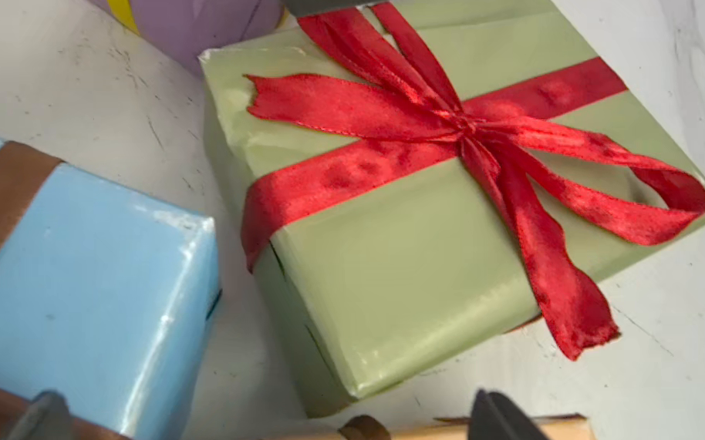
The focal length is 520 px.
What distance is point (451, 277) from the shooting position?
0.613ft

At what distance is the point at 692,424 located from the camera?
0.857ft

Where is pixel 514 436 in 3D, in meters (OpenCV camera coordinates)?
(0.024, 0.030, 0.092)

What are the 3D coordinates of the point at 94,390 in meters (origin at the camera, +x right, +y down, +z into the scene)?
(-0.067, 0.040, 0.134)

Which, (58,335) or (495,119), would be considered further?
(495,119)

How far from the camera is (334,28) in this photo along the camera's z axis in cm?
19.0

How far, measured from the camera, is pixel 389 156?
0.195m

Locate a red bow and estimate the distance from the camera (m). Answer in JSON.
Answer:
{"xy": [456, 127], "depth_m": 0.200}

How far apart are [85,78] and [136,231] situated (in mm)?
144

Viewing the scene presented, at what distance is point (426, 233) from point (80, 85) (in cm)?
18.9

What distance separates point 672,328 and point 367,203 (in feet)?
0.570

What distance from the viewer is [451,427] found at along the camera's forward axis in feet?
0.565

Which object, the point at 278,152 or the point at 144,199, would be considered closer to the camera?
the point at 144,199

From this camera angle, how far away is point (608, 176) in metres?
0.211

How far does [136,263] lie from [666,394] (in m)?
0.234

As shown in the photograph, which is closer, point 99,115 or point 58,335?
point 58,335

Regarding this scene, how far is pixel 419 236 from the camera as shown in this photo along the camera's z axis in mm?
189

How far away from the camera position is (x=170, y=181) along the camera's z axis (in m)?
0.242
